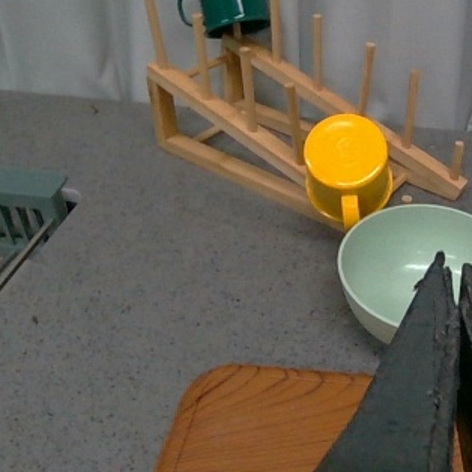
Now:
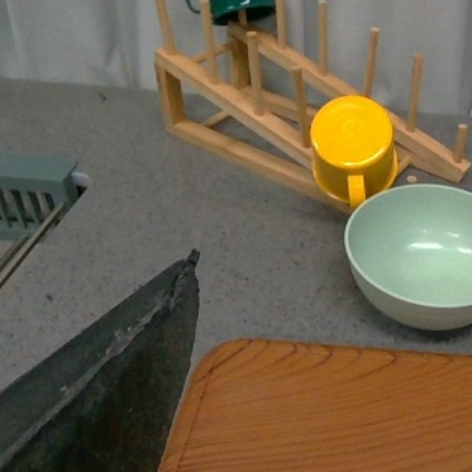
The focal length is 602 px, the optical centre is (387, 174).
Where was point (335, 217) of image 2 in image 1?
[329, 235]
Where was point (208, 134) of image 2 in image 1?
[200, 149]
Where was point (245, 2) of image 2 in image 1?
[240, 15]
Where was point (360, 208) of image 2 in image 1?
[353, 229]
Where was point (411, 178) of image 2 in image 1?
[406, 197]
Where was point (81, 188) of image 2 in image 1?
[71, 204]
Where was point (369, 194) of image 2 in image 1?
[363, 214]
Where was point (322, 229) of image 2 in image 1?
[316, 248]
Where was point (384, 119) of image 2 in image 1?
[379, 137]
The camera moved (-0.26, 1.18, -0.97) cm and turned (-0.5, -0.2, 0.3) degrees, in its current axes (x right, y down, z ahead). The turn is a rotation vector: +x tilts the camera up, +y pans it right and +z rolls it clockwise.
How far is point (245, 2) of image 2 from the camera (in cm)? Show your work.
Match in image 1: (240, 15)
Lens distortion: small
With the camera's turn undone = (240, 15) rotated by (0.5, 0.2, -0.3) degrees = (241, 10)
Shift in y = 10 - 2 = 8 px, too small to triangulate
Depth by eye ≈ 64.1 cm
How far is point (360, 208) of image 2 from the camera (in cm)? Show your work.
Match in image 1: (353, 229)
Lens distortion: small
With the camera's turn undone = (353, 229) rotated by (0.5, 0.2, -0.3) degrees = (355, 224)
Shift in y = 224 - 208 = 16 px
Pixels from centre = 224 - 174 = 50 px
Depth = (focal length * move down - pixels from centre * move ahead) / shift = (602 * 1.18 - 50 * (-0.97)) / 16 = (710.36 - (-48.5)) / 16 = 758.86 / 16 = 47.4 cm
